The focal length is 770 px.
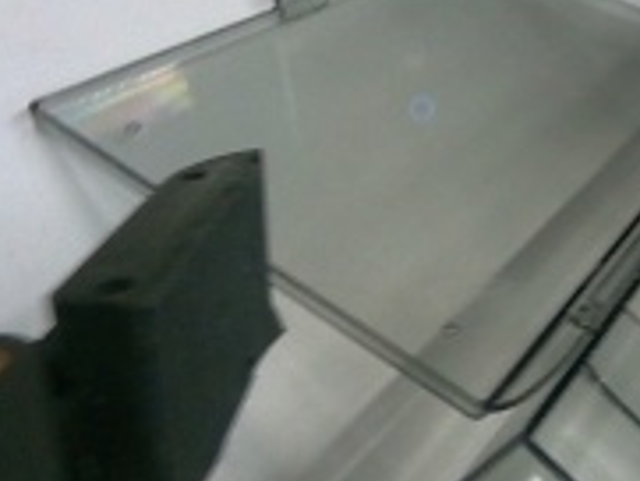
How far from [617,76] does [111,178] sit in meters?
0.188

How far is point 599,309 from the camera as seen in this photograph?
0.144 m

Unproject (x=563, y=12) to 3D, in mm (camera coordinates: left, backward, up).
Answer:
(-96, -286, 90)

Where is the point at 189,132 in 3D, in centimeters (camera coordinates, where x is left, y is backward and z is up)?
(3.1, -19.7, 2.7)

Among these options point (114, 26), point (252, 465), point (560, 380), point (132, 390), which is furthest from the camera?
point (114, 26)

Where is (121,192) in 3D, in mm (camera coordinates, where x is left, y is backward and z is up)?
(43, -181, 11)

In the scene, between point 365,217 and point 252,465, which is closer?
point 252,465

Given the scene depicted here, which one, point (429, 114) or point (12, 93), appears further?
point (429, 114)

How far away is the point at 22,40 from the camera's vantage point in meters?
0.198

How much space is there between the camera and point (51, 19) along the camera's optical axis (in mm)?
204

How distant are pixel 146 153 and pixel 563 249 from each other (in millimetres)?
115

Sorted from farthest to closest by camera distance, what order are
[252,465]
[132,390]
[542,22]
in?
1. [542,22]
2. [252,465]
3. [132,390]

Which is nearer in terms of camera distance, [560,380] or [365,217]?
[560,380]

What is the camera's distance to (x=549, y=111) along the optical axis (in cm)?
24.8

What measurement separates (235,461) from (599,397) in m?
0.092

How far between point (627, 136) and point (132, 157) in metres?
0.164

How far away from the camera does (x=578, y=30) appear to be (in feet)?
0.923

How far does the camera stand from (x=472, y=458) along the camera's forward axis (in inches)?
6.66

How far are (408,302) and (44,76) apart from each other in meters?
0.102

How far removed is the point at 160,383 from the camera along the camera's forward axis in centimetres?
7.1

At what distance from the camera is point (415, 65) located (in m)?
0.239

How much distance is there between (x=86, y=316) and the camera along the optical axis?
0.228 feet

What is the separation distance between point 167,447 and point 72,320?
0.014m
